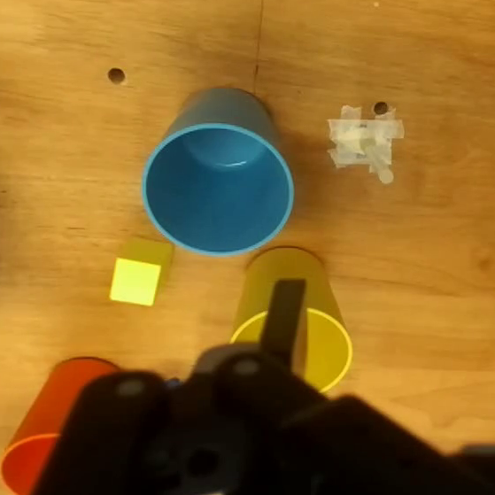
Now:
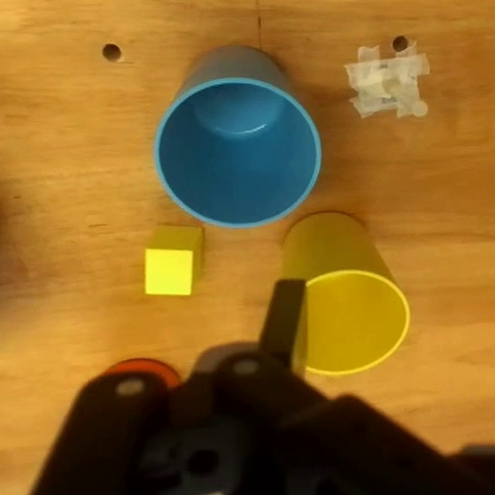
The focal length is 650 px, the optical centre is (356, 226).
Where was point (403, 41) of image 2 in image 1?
[384, 106]
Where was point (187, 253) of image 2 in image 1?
[155, 267]
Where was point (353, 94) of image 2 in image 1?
[332, 146]
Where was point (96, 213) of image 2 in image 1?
[75, 217]
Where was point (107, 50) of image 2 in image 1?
[112, 72]
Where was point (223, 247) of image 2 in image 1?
[189, 265]
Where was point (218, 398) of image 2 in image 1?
on the gripper
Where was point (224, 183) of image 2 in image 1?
[200, 211]
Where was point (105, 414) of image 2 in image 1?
on the gripper
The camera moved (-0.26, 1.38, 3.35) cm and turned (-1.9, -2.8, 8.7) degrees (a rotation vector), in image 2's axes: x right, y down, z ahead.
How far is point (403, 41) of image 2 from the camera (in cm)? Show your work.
Match in image 1: (384, 106)
Lens distortion: small
With the camera's turn undone = (384, 106) rotated by (1.9, 2.8, -8.7) degrees = (396, 78)
Shift in y = 78 - 41 = 37 px
Pixels from centre = 78 - 226 = -148 px
Depth = (focal length * move down - pixels from centre * move ahead) / shift = (650 * 1.38 - (-148) * 3.35) / 37 = (897 - (-495.8)) / 37 = 1392.8 / 37 = 37.6 cm
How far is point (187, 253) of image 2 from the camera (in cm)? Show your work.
Match in image 1: (155, 267)
Lens distortion: small
With the camera's turn undone = (155, 267) rotated by (1.9, 2.8, -8.7) degrees = (196, 272)
Shift in y = 272 - 253 = 19 px
Pixels from centre = 272 - 226 = 46 px
Depth = (focal length * move down - pixels from centre * move ahead) / shift = (650 * 1.38 - 46 * 3.35) / 19 = (897 - 154.1) / 19 = 742.9 / 19 = 39.1 cm
